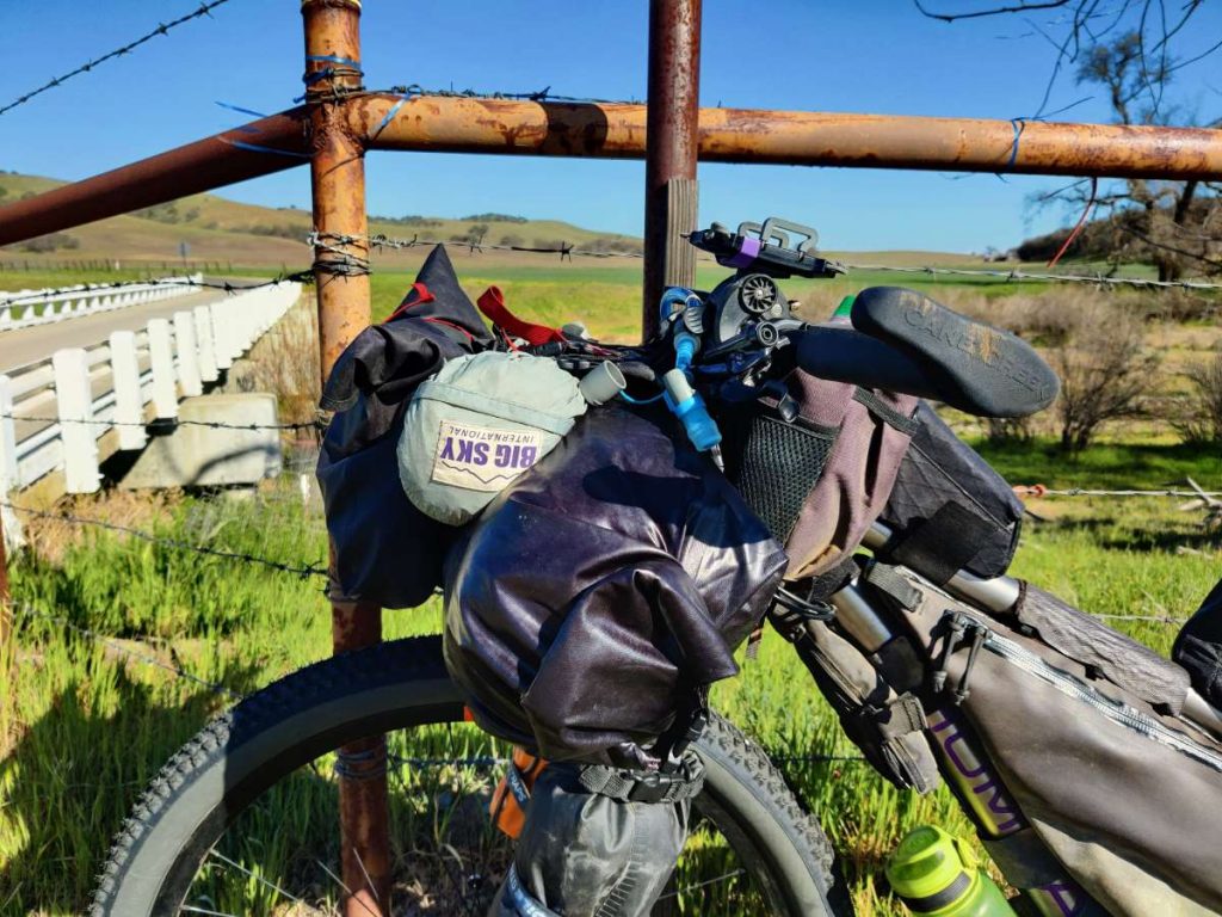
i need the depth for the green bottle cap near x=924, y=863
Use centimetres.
Depth: 126.9 centimetres.
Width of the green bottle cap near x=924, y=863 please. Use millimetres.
I'd estimate 59 millimetres.
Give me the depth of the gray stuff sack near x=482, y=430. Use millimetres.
The gray stuff sack near x=482, y=430 sits about 1095 millimetres away.
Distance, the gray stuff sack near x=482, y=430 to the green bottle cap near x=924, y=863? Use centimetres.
approx 57.2 centimetres
